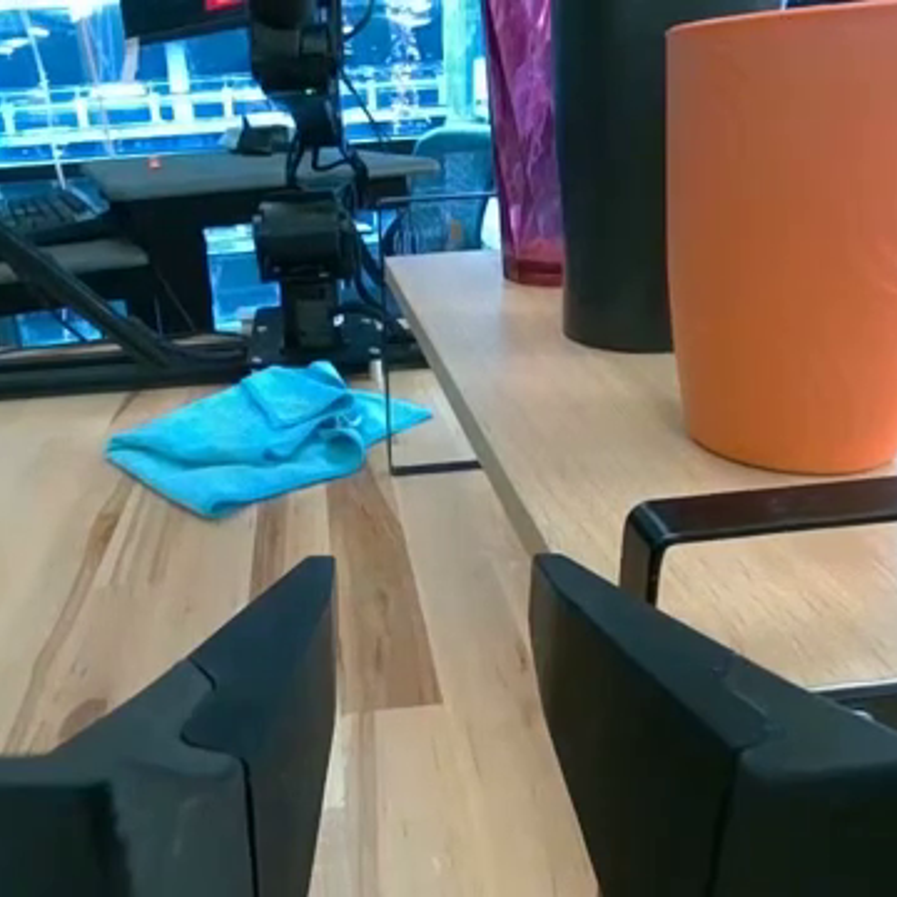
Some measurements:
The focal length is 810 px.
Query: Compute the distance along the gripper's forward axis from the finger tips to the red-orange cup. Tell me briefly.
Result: About 79 millimetres, forward only.
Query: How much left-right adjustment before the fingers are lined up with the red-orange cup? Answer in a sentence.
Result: My estimate is 91 millimetres to the right.
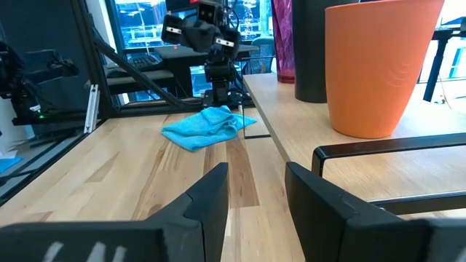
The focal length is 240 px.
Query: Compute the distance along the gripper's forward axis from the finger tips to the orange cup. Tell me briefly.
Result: About 79 millimetres, forward only.
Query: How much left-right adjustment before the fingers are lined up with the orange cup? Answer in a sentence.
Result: My estimate is 91 millimetres to the right.
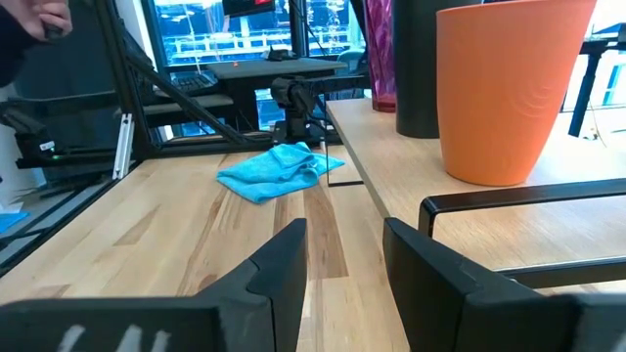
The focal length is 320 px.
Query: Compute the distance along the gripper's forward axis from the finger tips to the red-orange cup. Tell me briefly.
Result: About 80 millimetres, forward only.
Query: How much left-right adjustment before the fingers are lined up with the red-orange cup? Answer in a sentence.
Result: My estimate is 89 millimetres to the right.
